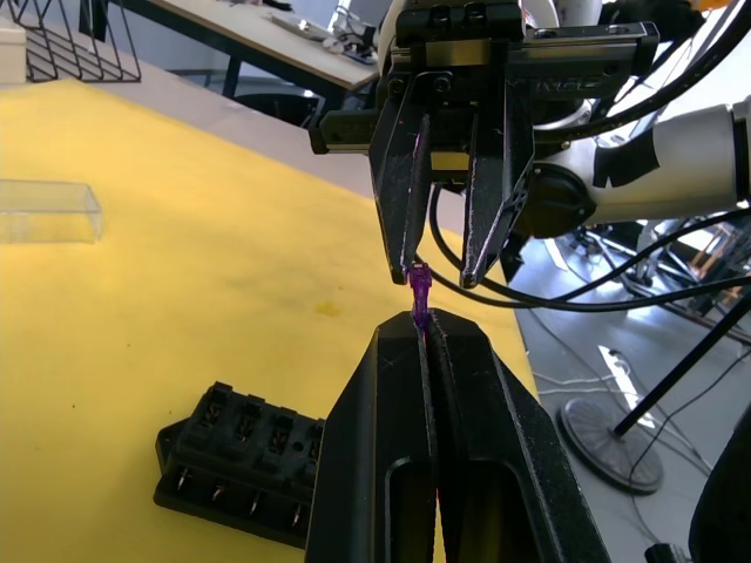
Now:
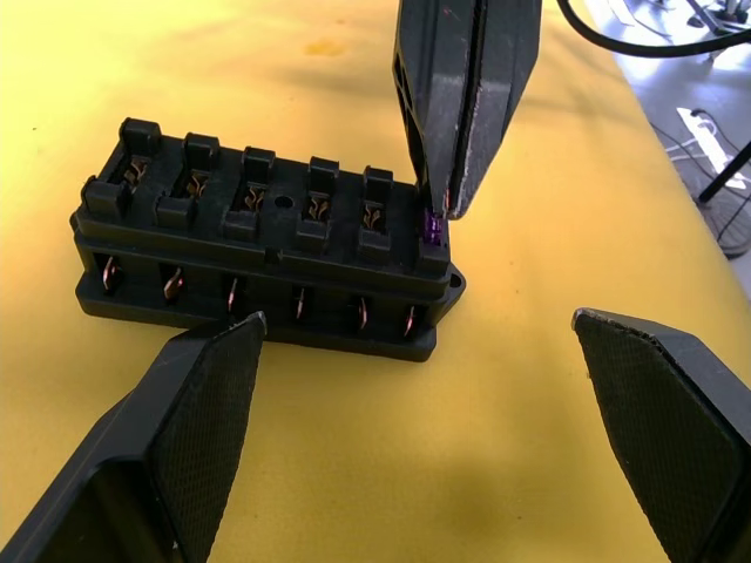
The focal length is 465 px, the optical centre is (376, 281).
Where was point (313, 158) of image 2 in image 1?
[319, 419]
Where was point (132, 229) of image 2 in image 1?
[208, 454]
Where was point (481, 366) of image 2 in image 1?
out of view
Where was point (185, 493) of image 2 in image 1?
on the gripper
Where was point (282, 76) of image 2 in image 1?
[296, 329]
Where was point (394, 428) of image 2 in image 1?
out of view
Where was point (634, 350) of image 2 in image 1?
out of view
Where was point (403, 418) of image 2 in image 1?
out of view
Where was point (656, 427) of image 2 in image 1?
on the gripper
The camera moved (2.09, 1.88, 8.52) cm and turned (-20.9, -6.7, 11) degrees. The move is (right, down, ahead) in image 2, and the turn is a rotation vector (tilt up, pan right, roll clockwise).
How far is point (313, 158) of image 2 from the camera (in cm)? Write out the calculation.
Same point in image 1: (319, 419)
Lens distortion: small
With the camera's turn undone = (319, 419) rotated by (20.9, 6.7, -11) degrees = (385, 249)
Disparity in y = 249 − 158 = 91 px
Pixels from centre = 249 − 281 = -32 px
Depth = (focal length × move down − pixels from centre × move ahead) / disparity = (465 × 1.88 − (-32) × 8.52) / 91 = (874.2 − (-272.64)) / 91 = 1146.84 / 91 = 12.6 cm
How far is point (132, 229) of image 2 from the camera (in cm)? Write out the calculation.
Same point in image 1: (208, 454)
Lens distortion: small
With the camera's turn undone = (208, 454) rotated by (20.9, 6.7, -11) degrees = (294, 296)
Disparity in x = 294 − 132 = 162 px
Pixels from centre = 294 − 376 = -82 px
Depth = (focal length × move right − pixels from centre × move ahead) / disparity = (465 × 2.09 − (-82) × 8.52) / 162 = (971.85 − (-698.64)) / 162 = 1670.49 / 162 = 10.3 cm
